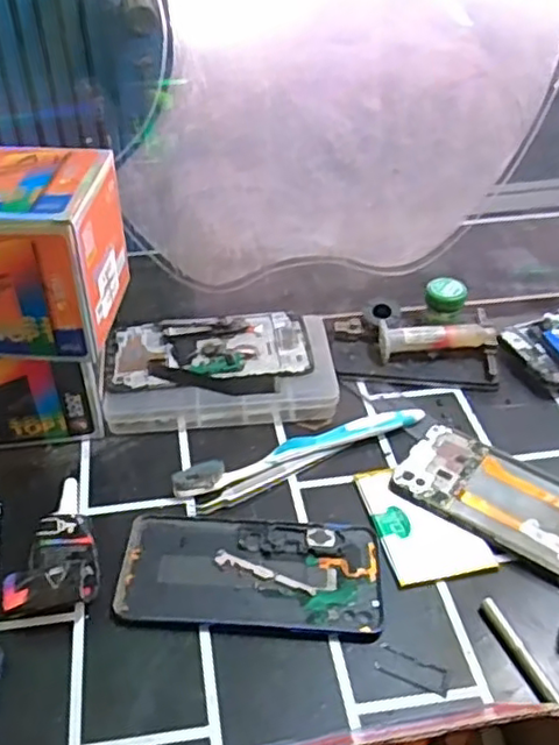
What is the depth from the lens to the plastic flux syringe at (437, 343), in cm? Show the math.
Edges: (378, 342), (496, 337)
True size parallel to the image plane ≈ 9.3 cm
Size in pixels = √((496 − 378)² + (342 − 337)²) = 118 px
Focal length ≈ 710 px
Depth = focal length × true size / size in pixels = 710 × 9.3 / 118 = 56.0 cm
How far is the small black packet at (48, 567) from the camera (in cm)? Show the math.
Edges: (52, 514), (51, 613)
True size parallel to the image plane ≈ 5.8 cm
Size in pixels = √((52 − 51)² + (613 − 514)²) = 99 px
Depth = focal length × true size / size in pixels = 710 × 5.8 / 99 = 41.6 cm
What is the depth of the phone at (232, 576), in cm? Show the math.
Edges: (121, 565), (380, 584)
True size parallel to the image plane ≈ 15.6 cm
Size in pixels = √((380 − 121)² + (584 − 565)²) = 260 px
Depth = focal length × true size / size in pixels = 710 × 15.6 / 260 = 42.6 cm
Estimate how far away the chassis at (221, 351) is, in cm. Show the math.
Edges: (107, 359), (306, 339)
True size parallel to the image plane ≈ 15.2 cm
Size in pixels = √((306 − 107)² + (359 − 339)²) = 200 px
Depth = focal length × true size / size in pixels = 710 × 15.2 / 200 = 54.0 cm
